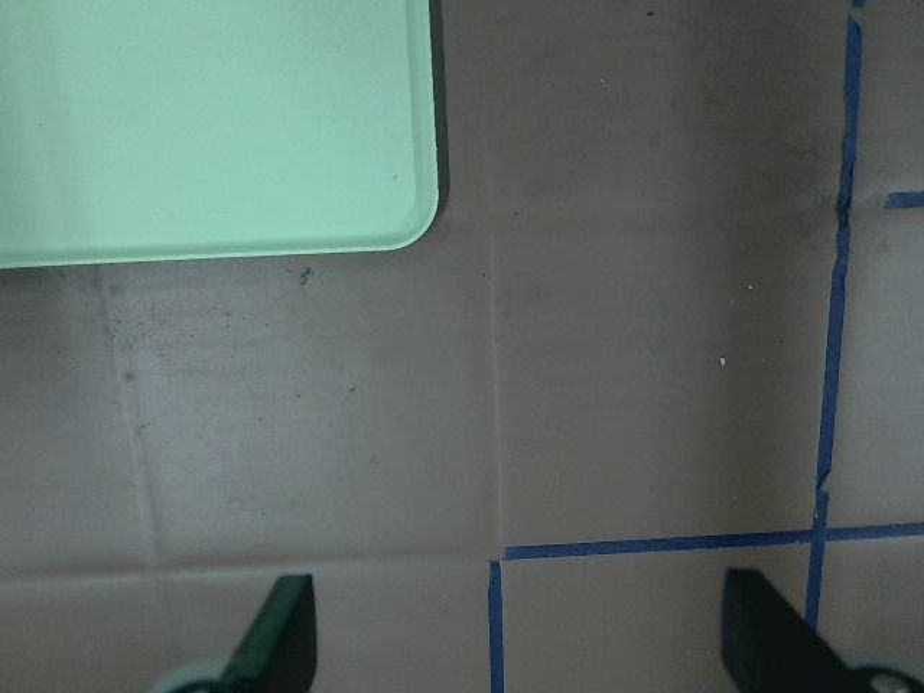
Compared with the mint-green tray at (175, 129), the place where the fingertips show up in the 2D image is lower.
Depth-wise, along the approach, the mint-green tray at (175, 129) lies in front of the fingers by 26.5cm.
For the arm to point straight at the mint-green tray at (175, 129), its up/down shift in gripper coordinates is 16.5cm up.
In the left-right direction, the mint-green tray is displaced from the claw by 19.1cm left.
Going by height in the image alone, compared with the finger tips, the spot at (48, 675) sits lower.
